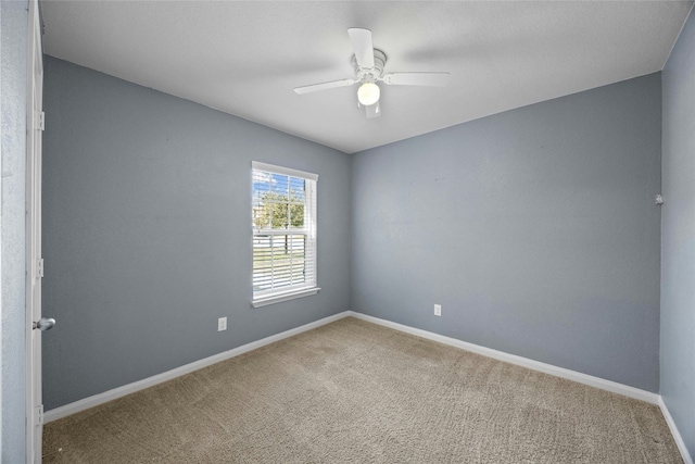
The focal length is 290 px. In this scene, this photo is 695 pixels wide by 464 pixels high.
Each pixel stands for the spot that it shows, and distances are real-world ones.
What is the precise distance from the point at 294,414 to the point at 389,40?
2.53m

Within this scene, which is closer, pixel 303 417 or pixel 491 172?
pixel 303 417

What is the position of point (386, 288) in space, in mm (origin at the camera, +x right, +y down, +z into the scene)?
(506, 742, 3748)

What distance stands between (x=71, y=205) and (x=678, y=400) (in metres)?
4.10

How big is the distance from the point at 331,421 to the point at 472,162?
268 centimetres

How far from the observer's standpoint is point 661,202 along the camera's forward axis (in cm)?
204

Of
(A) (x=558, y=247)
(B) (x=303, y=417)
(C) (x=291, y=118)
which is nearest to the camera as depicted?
(B) (x=303, y=417)

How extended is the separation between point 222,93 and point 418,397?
2945mm

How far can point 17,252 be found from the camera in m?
0.93

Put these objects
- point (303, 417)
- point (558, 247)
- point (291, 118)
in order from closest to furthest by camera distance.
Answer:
point (303, 417)
point (558, 247)
point (291, 118)

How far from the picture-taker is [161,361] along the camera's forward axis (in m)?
2.38

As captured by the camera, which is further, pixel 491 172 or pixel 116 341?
pixel 491 172

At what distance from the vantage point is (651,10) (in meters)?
1.52

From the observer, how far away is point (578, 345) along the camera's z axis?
7.86 feet

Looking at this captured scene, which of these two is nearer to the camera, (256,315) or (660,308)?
(660,308)

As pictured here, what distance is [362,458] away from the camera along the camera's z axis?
1.62 m

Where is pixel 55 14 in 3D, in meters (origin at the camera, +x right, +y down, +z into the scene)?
(-1.58, -1.18, 1.55)

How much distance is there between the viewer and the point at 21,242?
98cm

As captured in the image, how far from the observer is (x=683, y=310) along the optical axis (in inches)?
65.2

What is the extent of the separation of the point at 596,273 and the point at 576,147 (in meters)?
1.06

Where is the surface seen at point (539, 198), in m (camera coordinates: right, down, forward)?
(1.75, -0.31, 2.60)

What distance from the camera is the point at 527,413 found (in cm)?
200

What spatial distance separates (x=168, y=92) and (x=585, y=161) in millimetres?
3553
